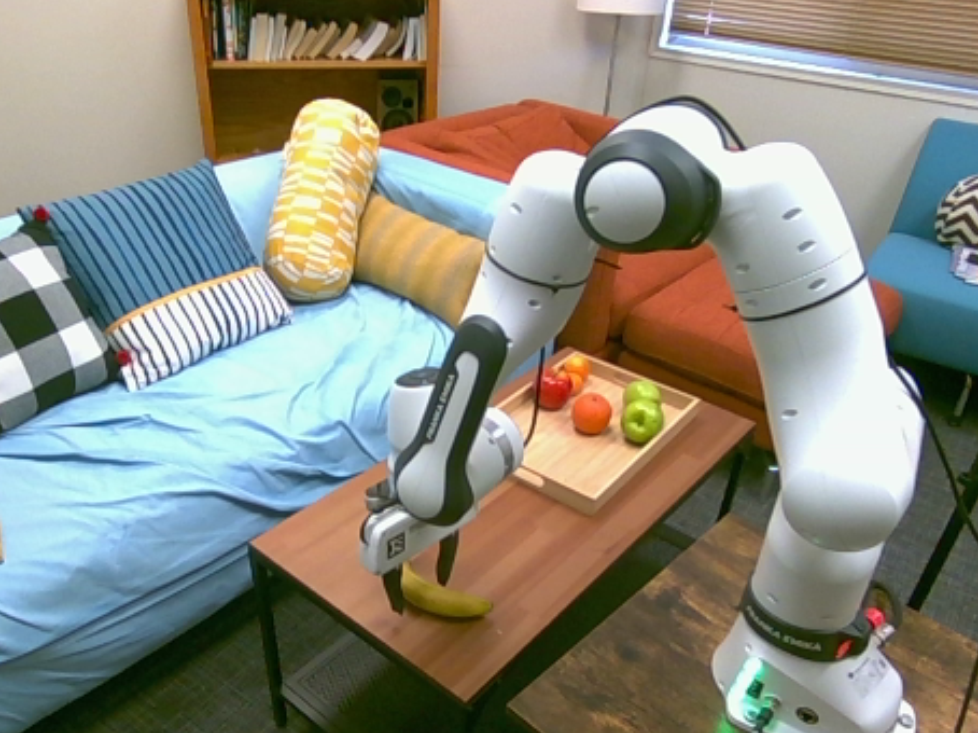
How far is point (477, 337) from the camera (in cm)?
87.8
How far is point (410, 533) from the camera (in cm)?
112.5
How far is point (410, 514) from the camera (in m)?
1.110
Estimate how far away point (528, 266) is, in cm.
85.6
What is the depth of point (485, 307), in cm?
88.4
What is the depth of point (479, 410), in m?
0.901
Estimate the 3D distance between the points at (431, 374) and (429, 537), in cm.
23.7
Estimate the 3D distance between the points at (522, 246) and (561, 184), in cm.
7.0
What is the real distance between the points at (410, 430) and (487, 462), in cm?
11.9
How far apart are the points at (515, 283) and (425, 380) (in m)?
0.210
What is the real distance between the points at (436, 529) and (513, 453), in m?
0.195
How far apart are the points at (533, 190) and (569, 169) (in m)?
0.039
